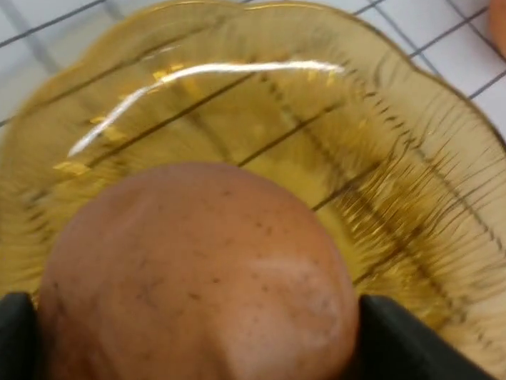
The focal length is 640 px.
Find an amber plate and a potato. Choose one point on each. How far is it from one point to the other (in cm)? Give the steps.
Amber plate: at (268, 87), depth ≈ 34.1 cm
Potato: at (198, 308), depth ≈ 8.9 cm
Difference in the image plane ≈ 8.0 cm
Depth difference = 34.1 - 8.9 = 25.2 cm
Total distance = √(difference in the image plane² + depth difference²) = √(8.0² + 25.2²) = 26.4 cm
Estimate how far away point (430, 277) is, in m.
0.32
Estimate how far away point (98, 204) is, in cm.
10.6
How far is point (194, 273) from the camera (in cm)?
9.1
